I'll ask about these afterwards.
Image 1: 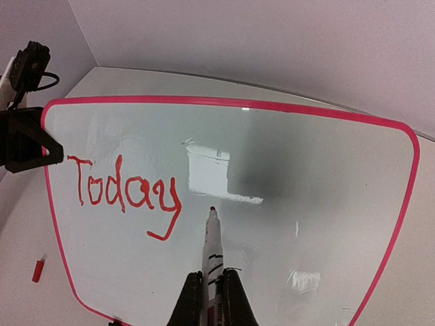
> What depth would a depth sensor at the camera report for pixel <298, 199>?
6.6 in
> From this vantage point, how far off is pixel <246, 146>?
6.6 in
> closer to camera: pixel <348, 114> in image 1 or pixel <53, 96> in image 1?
pixel <348, 114> in image 1
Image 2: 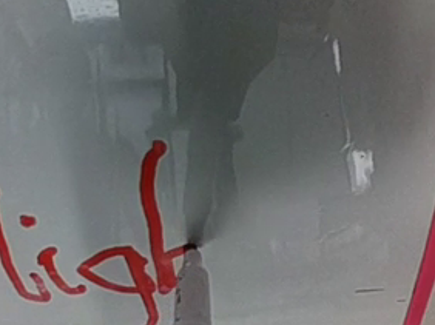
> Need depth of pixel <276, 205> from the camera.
5.3 in
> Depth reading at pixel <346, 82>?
4.4 in
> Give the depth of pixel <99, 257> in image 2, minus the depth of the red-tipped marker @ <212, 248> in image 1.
1.5 in
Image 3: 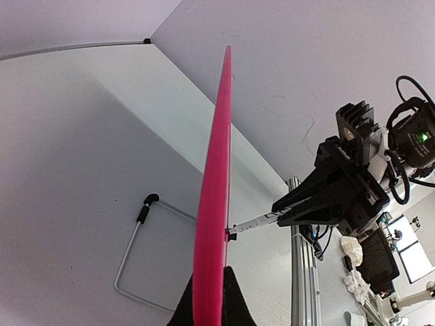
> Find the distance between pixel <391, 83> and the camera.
22.7 in
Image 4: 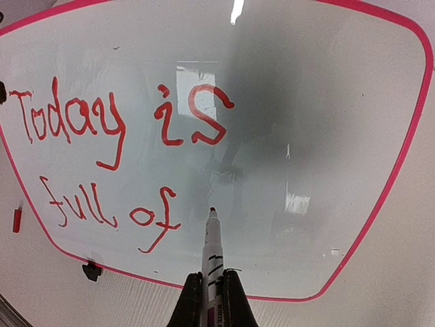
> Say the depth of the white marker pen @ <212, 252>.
4.1 in
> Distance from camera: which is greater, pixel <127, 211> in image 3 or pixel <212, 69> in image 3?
pixel <212, 69> in image 3
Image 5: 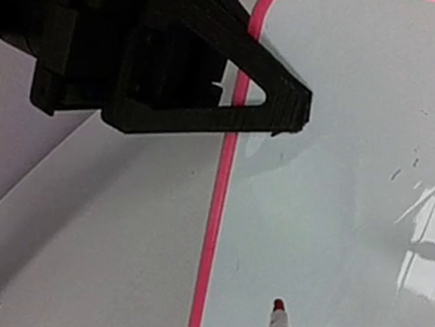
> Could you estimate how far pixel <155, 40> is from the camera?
8.1 in
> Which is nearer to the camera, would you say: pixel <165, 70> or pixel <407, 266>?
pixel <407, 266>
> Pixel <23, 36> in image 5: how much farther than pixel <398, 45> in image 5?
3.7 in
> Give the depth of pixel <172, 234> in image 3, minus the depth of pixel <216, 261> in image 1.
8.6 in
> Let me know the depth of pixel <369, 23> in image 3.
20.7 in
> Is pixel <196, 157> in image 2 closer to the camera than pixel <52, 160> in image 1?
yes
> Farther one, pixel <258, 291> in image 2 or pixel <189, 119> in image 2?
pixel <258, 291> in image 2
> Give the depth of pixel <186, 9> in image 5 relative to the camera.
7.6 in
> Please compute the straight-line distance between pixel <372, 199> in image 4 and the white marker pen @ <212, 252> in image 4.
5.0 in
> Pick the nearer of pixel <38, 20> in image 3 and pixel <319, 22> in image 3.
pixel <38, 20> in image 3
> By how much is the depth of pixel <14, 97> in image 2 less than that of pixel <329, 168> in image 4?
0.9 in
